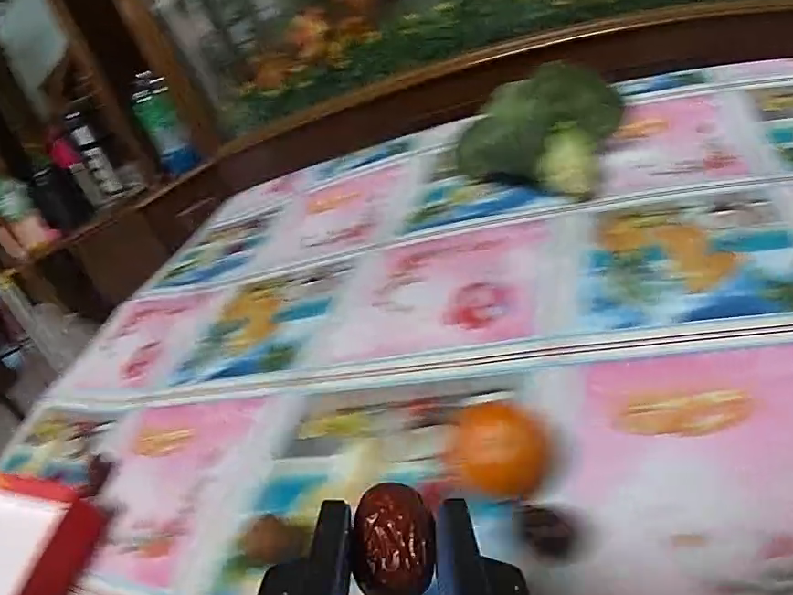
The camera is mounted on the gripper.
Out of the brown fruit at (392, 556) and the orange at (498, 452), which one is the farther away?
The orange
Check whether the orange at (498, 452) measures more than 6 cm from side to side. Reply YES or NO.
NO
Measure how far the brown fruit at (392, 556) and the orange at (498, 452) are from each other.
Roughly 8.1 cm
